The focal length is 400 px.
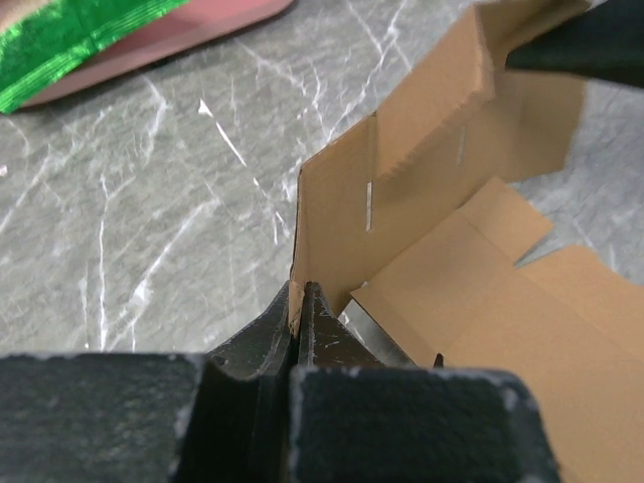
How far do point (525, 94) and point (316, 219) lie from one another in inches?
7.74

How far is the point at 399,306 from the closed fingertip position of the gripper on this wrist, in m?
0.120

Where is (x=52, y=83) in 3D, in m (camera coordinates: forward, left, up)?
(0.331, 0.228, 0.137)

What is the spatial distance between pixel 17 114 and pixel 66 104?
44 millimetres

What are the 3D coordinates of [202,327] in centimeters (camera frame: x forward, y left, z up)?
(26.1, 7.8, -5.5)

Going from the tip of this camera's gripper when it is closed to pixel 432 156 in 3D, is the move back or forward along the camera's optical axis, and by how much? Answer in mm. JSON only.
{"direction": "forward", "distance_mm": 79}

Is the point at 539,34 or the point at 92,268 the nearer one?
the point at 539,34

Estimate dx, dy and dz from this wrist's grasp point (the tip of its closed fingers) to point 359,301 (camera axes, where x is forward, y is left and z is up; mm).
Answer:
(94, -30, -18)

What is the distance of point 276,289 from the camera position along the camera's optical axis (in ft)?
0.906

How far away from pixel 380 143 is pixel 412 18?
36.1 cm

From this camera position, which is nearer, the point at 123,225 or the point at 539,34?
the point at 539,34

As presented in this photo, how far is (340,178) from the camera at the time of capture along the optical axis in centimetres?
16.6

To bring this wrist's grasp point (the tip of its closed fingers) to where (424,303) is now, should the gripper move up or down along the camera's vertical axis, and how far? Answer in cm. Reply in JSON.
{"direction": "down", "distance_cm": 2.1}

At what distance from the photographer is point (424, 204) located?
252mm

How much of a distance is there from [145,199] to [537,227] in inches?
11.98

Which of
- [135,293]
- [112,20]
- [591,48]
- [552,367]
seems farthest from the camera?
[112,20]

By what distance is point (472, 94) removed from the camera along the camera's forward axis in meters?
0.137

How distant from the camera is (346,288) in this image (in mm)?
227

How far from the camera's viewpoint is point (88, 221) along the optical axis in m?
0.305

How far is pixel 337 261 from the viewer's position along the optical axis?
197mm

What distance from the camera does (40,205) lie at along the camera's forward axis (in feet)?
1.025

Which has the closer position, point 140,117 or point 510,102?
point 510,102

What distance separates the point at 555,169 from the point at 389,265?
0.188m

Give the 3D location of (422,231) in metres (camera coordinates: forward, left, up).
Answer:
(0.272, -0.070, 0.008)

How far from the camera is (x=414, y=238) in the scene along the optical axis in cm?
26.9

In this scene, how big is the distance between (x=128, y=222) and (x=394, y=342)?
0.219 meters

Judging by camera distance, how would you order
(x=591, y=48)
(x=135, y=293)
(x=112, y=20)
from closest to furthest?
(x=591, y=48) < (x=135, y=293) < (x=112, y=20)
